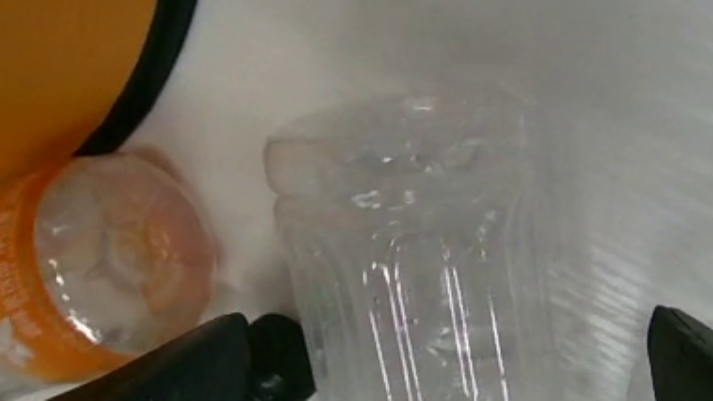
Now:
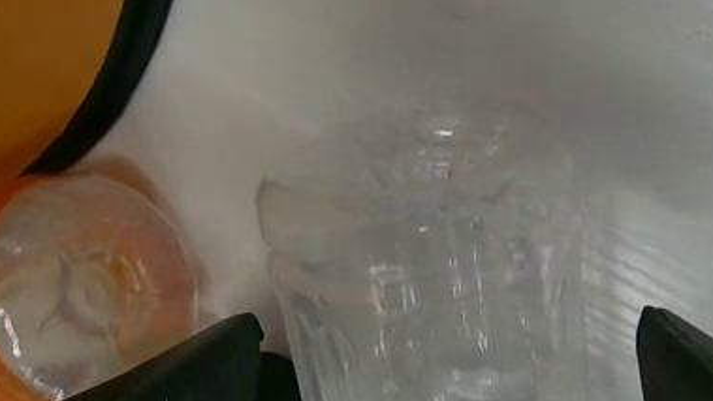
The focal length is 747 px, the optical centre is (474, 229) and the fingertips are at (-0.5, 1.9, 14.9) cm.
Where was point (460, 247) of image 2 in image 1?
[434, 202]
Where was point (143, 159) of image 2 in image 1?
[170, 146]
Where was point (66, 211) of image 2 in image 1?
[105, 186]
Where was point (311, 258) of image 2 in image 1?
[311, 205]
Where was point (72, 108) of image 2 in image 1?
[111, 100]
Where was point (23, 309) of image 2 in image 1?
[70, 262]
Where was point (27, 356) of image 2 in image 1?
[73, 301]
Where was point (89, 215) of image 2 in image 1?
[124, 190]
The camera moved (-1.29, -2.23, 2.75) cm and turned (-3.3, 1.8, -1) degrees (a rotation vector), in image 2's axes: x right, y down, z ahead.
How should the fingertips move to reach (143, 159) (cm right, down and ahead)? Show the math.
Same point in image 1: (170, 146)
Lens distortion: small
Without the rotation = (170, 146) rotated by (3.3, -1.8, 1) degrees = (141, 95)
Disparity in y = 95 - 159 = -64 px
Pixels from centre = 95 - 229 = -134 px
Depth = (focal length · move down - pixels from centre · move ahead) / disparity = (747 · (-2.23) - (-134) · 2.75) / (-64) = (-1665.81 - (-368.5)) / (-64) = -1297.31 / (-64) = 20.3 cm
Right of the camera = (x - centre x) · depth / focal length = (143 - 474) · 20.3 / 747 = -9.0 cm
Down from the camera = (y - centre y) · depth / focal length = (159 - 229) · 20.3 / 747 = -1.9 cm
From the fingertips = (right, down, depth) - fingertips = (-9.0, -1.9, 20.3) - (-0.5, 1.9, 14.9) = (-8.5, -3.8, 5.4) cm
Between the fingers? no
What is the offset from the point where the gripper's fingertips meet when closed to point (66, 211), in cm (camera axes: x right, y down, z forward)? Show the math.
Same point in image 1: (105, 186)
Lens distortion: small
Without the rotation = (105, 186) rotated by (3.3, -1.8, 1) degrees = (74, 135)
Disparity in y = 135 - 211 = -76 px
Pixels from centre = 135 - 229 = -94 px
Depth = (focal length · move down - pixels from centre · move ahead) / disparity = (747 · (-2.23) - (-94) · 2.75) / (-76) = (-1665.81 - (-258.5)) / (-76) = -1407.31 / (-76) = 18.5 cm
Right of the camera = (x - centre x) · depth / focal length = (66 - 474) · 18.5 / 747 = -10.1 cm
Down from the camera = (y - centre y) · depth / focal length = (211 - 229) · 18.5 / 747 = -0.4 cm
From the fingertips = (right, down, depth) - fingertips = (-10.1, -0.4, 18.5) - (-0.5, 1.9, 14.9) = (-9.6, -2.3, 3.6) cm
Between the fingers? no
